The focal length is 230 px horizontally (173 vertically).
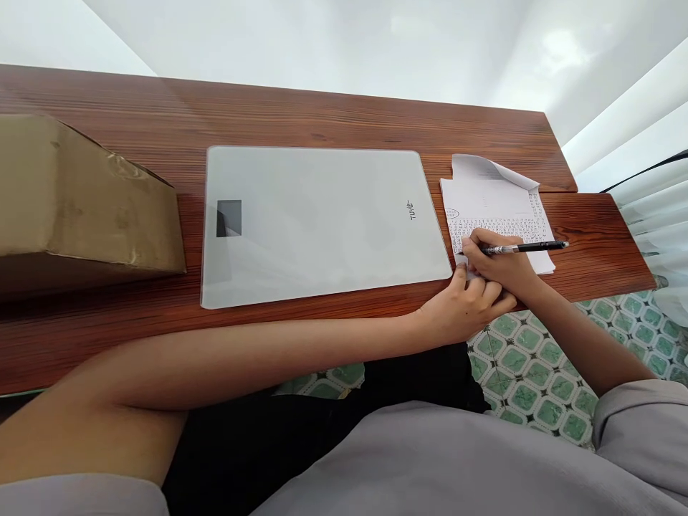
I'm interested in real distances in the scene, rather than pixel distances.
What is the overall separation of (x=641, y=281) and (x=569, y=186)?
0.825ft

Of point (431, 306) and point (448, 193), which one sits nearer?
point (431, 306)

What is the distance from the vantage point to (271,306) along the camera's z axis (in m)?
0.30

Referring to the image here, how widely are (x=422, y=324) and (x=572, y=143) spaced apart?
555 millimetres

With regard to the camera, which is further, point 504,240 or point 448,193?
point 448,193

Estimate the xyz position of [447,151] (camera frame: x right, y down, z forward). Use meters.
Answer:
(0.160, -0.233, 0.339)

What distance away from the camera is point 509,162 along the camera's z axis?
32.0cm

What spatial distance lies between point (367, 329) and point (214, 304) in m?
0.16

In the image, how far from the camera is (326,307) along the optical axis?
287 mm

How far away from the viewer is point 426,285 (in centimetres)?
28.1

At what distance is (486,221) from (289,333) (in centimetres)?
30.3

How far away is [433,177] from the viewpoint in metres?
0.33

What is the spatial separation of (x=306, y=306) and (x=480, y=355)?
69.9 centimetres

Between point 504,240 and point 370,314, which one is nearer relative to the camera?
point 504,240

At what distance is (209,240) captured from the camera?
31.8 centimetres

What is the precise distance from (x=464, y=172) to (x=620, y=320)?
1099mm

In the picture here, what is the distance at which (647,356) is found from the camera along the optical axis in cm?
52.7

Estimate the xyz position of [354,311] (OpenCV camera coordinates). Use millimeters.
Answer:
(14, 83, 279)

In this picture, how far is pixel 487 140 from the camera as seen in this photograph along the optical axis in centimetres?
34.1

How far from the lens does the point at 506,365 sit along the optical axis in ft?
2.07

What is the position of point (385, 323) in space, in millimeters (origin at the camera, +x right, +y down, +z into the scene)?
(40, 86, 228)
